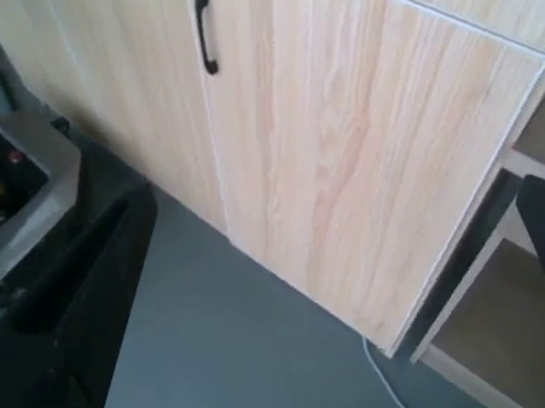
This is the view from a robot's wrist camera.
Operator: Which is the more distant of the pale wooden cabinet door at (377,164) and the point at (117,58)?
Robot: point at (117,58)
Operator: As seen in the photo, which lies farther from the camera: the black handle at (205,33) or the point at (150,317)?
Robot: point at (150,317)
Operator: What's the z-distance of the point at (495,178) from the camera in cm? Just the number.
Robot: 51.2
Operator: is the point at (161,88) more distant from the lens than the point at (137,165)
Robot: no
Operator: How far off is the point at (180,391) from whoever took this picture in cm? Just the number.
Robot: 99.6
